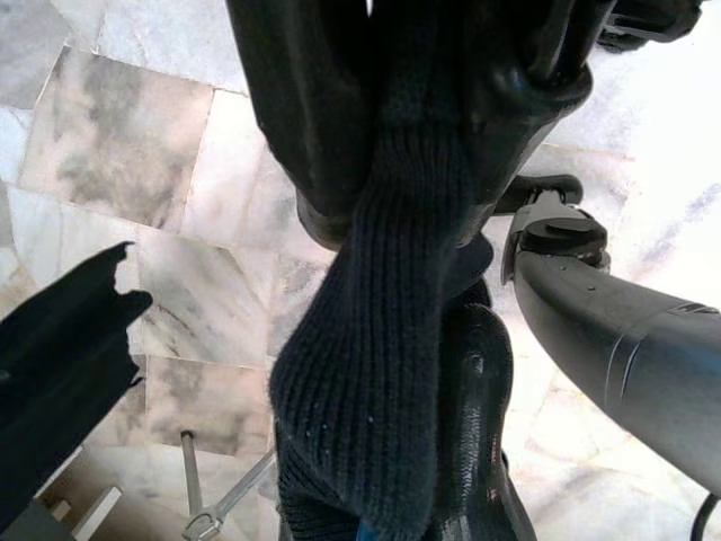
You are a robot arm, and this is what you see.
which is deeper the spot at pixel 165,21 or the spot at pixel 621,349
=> the spot at pixel 165,21
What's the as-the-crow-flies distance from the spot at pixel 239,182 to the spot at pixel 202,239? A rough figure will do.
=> 15 cm
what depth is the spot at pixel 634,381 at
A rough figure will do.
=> 24 cm
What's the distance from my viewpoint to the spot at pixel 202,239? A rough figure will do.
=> 89 cm
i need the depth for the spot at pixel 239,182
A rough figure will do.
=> 83 cm
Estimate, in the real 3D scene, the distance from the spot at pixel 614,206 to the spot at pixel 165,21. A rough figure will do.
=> 79 cm
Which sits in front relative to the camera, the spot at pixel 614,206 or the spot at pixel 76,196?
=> the spot at pixel 614,206
